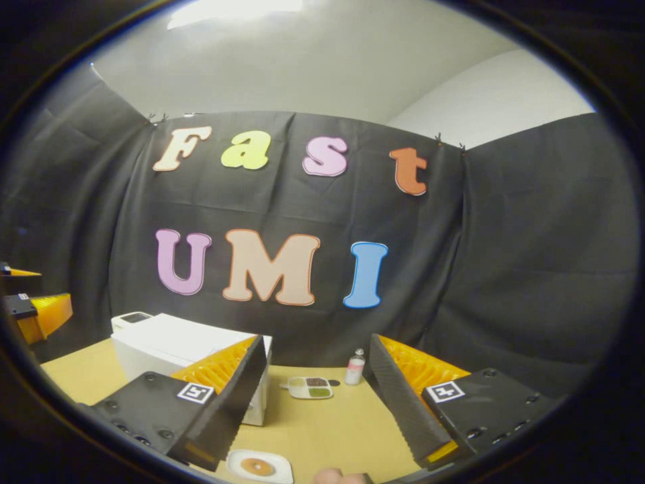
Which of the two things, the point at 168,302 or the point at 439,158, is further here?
the point at 439,158

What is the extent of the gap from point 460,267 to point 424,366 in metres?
0.951

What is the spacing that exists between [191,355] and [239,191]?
27.44 inches

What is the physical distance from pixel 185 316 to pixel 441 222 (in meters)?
1.249

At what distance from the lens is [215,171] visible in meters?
0.813

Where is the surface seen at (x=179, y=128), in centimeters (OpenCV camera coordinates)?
(-74.7, -68.4, 80.3)

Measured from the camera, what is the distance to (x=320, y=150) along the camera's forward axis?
87.5cm

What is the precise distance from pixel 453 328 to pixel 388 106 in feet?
7.520

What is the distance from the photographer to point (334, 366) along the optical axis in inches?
32.44

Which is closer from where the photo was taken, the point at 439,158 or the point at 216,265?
the point at 216,265

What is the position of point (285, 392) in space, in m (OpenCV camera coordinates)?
(-0.132, 0.610, 0.586)

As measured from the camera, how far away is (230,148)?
82.7 cm

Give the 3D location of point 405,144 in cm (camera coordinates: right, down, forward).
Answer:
(42.4, -56.8, 94.2)

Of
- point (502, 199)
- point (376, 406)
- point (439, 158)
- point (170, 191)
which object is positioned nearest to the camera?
point (376, 406)

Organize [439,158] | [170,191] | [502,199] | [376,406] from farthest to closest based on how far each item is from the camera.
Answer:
[439,158] > [170,191] > [502,199] > [376,406]

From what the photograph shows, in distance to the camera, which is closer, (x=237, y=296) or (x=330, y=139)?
(x=237, y=296)

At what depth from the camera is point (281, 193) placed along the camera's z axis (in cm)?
84.0

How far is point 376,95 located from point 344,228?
1837 millimetres

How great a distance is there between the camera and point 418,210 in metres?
0.920

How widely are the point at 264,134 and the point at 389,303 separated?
102.6cm

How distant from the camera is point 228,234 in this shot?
799 millimetres

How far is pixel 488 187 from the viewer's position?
745mm

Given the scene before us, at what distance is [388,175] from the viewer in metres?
0.905
